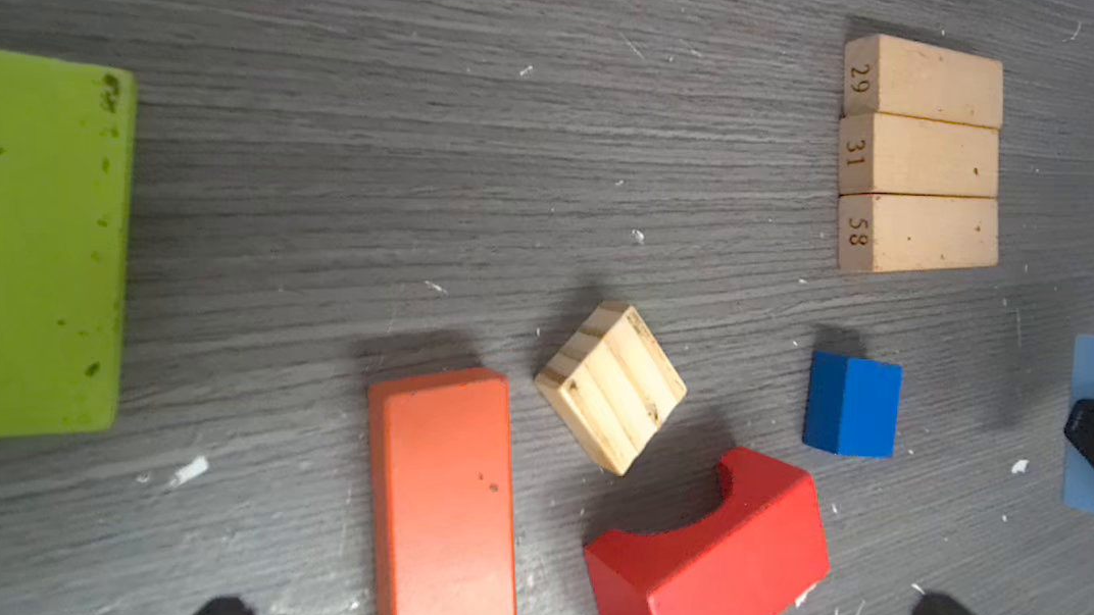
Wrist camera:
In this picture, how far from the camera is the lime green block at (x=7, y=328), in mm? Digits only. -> 113
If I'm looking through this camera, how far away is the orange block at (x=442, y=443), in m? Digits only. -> 0.150
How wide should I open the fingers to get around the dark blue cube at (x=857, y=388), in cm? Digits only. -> 3.0
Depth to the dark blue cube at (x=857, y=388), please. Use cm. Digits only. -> 22.2
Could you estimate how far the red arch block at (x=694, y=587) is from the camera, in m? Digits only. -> 0.169
